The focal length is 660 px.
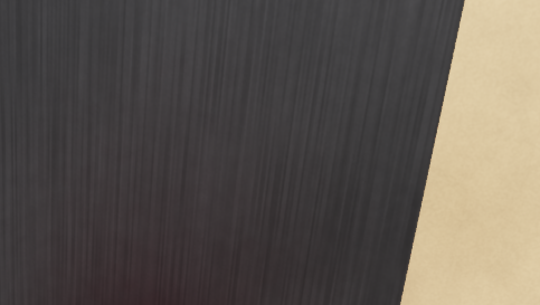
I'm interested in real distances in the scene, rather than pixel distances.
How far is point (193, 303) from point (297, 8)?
0.078m

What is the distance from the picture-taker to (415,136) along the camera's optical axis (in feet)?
0.461

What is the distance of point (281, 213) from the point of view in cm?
15.4

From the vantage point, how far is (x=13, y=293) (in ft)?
0.588

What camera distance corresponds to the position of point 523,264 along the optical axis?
14.3 centimetres

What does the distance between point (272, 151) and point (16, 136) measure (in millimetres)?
64

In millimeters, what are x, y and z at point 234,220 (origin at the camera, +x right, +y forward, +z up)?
(-8, 157, -16)

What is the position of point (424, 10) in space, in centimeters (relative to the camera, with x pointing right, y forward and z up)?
(3.1, 13.2, 2.9)

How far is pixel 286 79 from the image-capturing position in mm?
143

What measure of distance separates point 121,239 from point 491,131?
92mm

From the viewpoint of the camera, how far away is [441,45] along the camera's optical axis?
5.24 inches

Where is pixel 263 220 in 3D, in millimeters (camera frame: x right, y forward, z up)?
(-2, 155, -16)

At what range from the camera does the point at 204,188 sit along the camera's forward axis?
0.156 m

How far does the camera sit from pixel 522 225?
0.461 feet

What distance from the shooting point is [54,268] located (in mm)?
174
